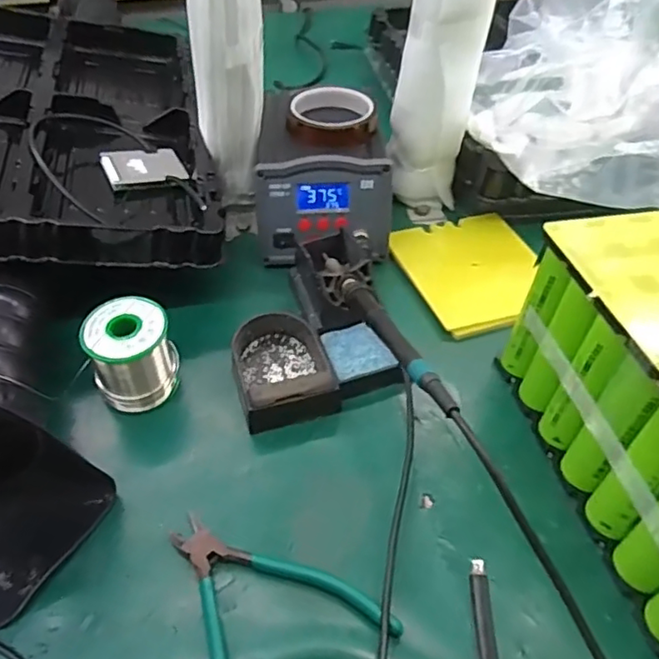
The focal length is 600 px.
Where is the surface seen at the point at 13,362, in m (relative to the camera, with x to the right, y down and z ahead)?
(-0.244, 0.026, 0.437)

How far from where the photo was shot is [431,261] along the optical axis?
0.711 metres

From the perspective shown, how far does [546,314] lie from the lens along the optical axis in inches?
18.11

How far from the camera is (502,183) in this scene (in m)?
0.626

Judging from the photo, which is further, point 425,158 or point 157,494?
point 425,158

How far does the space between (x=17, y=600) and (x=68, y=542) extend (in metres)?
0.045

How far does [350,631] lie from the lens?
38.9 cm

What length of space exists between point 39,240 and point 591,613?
1.545 ft

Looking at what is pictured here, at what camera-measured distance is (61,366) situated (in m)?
0.475

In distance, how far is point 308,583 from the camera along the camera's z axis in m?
0.408

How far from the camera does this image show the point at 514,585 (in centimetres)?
40.6

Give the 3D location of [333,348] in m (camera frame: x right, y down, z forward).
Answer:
(0.001, 0.016, 0.522)

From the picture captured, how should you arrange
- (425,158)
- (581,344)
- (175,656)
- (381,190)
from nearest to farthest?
(175,656) → (581,344) → (381,190) → (425,158)

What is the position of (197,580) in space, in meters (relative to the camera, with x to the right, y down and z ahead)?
(-0.090, 0.165, 0.398)

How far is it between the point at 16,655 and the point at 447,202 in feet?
1.862

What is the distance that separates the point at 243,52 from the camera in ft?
1.727

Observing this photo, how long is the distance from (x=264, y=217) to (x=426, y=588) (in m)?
0.353

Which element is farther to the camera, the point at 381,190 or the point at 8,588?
the point at 381,190

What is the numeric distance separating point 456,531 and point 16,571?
0.983 feet

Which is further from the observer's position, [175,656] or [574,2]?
[574,2]

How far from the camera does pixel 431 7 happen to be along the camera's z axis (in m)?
0.540

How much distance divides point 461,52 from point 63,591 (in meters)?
0.551

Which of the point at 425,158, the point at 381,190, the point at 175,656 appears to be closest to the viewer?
the point at 175,656
